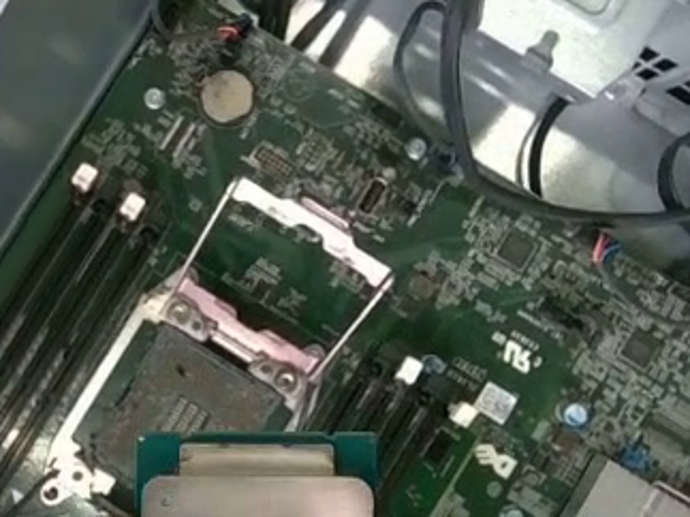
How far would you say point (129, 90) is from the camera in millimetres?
314

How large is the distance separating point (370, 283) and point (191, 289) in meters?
0.069

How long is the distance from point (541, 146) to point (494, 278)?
5.4 cm

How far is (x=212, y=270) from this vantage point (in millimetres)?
316

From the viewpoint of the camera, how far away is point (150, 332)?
0.310 m

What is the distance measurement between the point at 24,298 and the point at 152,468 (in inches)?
6.71

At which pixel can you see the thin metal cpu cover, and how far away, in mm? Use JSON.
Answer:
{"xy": [310, 225], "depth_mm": 321}

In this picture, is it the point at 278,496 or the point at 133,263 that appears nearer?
the point at 278,496

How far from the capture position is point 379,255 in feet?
1.071

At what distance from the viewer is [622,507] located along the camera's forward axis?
323 millimetres

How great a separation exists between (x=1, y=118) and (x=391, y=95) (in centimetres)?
16.4

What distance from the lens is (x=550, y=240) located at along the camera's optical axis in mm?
334

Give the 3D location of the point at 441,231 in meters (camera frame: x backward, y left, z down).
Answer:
(-0.329, -0.035, -0.010)

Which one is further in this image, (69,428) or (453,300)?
(453,300)

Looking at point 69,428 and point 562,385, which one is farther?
point 562,385

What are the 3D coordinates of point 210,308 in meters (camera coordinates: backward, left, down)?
(-0.304, 0.049, 0.018)

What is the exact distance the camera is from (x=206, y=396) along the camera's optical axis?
0.310 metres

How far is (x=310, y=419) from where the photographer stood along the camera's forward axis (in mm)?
318
